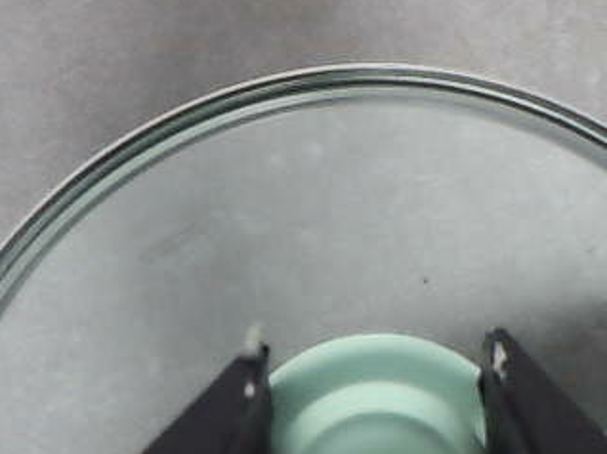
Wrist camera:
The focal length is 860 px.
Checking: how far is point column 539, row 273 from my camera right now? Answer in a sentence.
The distance from the camera to point column 539, row 273 is 381 millimetres.
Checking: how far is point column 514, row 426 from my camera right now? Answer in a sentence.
The distance from the camera to point column 514, row 426 is 97 millimetres.
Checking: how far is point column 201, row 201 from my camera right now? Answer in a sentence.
The distance from the camera to point column 201, row 201 is 397 millimetres.
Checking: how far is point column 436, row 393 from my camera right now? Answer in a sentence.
The distance from the camera to point column 436, row 393 is 109 millimetres.
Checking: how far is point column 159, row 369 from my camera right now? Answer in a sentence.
The distance from the camera to point column 159, row 369 is 381 millimetres.
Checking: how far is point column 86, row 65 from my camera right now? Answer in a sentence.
The distance from the camera to point column 86, row 65 is 420 millimetres.
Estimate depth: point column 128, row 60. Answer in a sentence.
From the lens, point column 128, row 60 is about 420 millimetres away.
